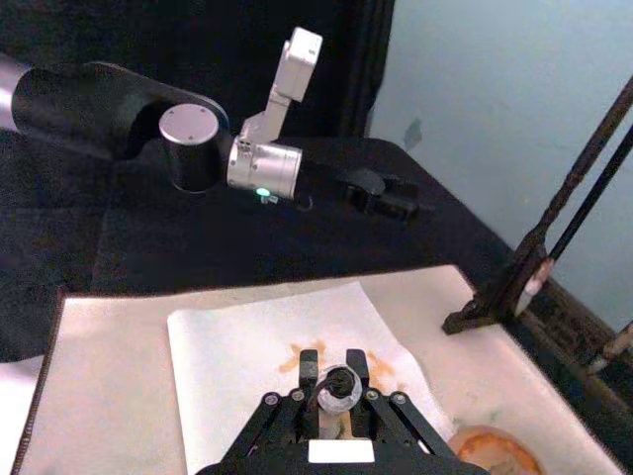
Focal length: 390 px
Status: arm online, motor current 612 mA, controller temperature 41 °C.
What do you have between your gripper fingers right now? There is a roundish object with a clear or pale rim and a dark centre between my fingers, but I can't tell exactly what it is.
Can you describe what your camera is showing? My gripper is over a pale table with a marked white sheet on it, while another robot arm reaches across in front of a black cloth and a pale blue wall.
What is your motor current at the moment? 612 mA
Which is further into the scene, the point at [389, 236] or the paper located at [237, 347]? the point at [389, 236]
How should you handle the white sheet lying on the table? Move it gently and keep it flat so that it doesn't crease or tear.
